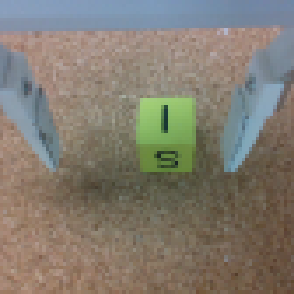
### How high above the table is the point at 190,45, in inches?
It's 0.0 inches up.

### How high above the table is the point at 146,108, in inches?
Its height is 1.4 inches.

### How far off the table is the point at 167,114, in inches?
It's 1.4 inches up.

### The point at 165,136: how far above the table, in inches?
Its height is 1.4 inches.

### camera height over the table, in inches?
The camera is at 8.3 inches.

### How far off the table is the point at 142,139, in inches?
Its height is 1.3 inches.

